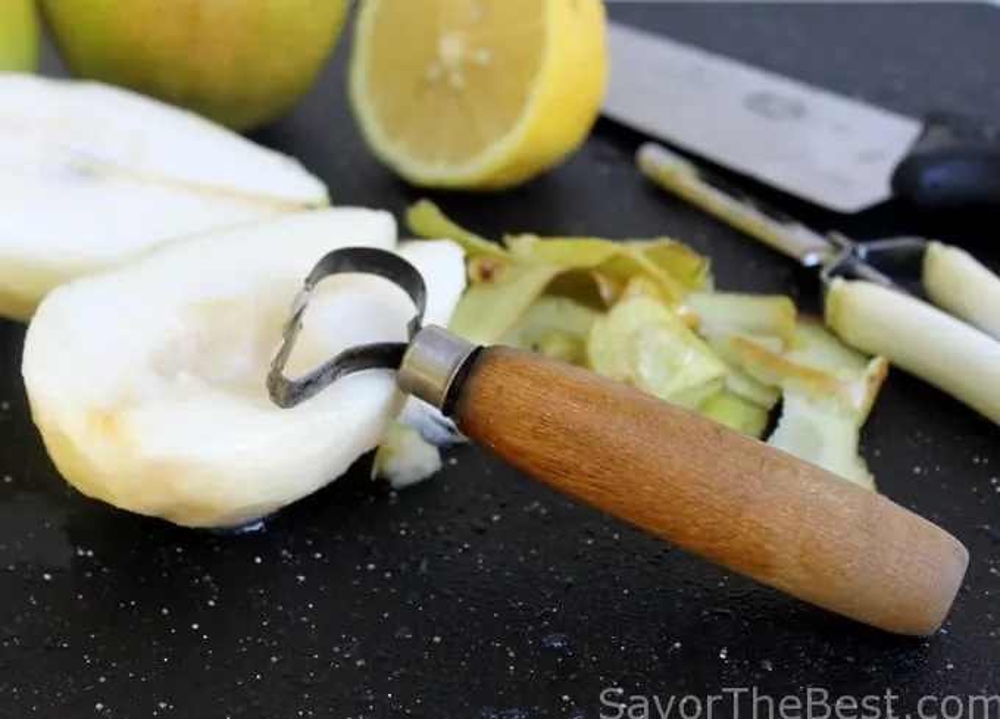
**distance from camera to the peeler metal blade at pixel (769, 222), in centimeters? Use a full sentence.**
From the lens, the peeler metal blade at pixel (769, 222) is about 48.9 cm away.

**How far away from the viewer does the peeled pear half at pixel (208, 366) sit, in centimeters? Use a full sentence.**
The peeled pear half at pixel (208, 366) has a depth from the camera of 38.7 cm.

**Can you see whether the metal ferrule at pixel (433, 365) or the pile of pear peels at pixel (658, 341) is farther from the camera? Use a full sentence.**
Between the pile of pear peels at pixel (658, 341) and the metal ferrule at pixel (433, 365), the one that lies farther from the camera is the pile of pear peels.

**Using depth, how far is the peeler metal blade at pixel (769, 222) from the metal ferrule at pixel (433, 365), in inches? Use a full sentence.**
The segment joining the peeler metal blade at pixel (769, 222) and the metal ferrule at pixel (433, 365) has a length of 6.0 in.

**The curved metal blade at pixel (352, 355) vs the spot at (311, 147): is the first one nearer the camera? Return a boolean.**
true

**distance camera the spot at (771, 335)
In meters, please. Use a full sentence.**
The camera sees the spot at (771, 335) at a depth of 0.446 m.

